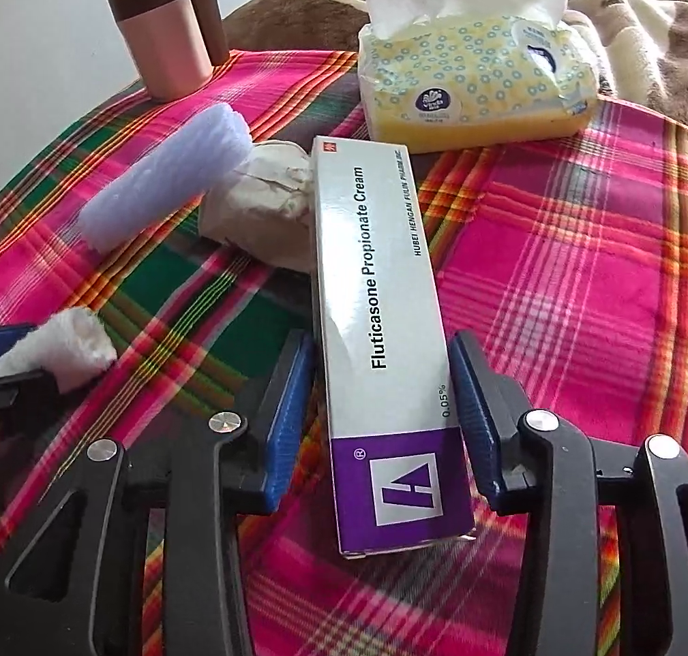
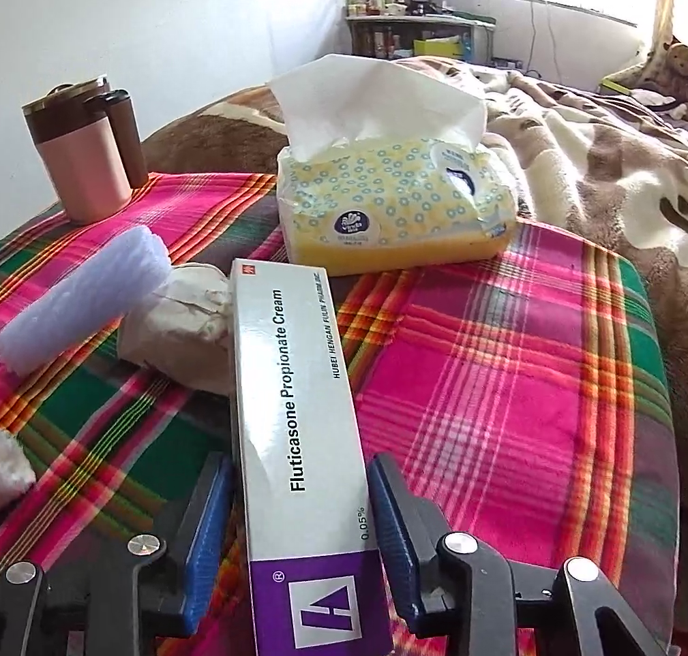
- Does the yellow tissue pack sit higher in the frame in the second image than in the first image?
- No
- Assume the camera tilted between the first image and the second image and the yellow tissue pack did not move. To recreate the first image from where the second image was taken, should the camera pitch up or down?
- Down
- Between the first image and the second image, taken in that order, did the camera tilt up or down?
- Up
